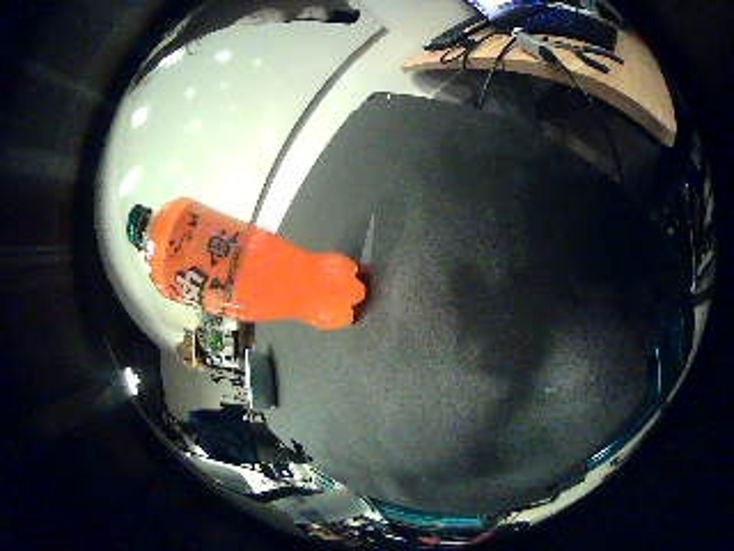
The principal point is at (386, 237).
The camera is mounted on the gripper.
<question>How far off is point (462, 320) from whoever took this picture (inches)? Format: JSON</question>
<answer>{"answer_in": 3.6}</answer>
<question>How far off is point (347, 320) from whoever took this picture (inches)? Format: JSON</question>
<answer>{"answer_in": 5.5}</answer>
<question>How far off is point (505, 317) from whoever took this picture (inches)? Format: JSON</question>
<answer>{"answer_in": 3.0}</answer>
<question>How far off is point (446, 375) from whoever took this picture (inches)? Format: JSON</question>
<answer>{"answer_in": 3.3}</answer>
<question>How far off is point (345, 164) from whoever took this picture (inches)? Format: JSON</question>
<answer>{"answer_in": 13.5}</answer>
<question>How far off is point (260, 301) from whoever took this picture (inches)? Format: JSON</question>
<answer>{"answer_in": 3.3}</answer>
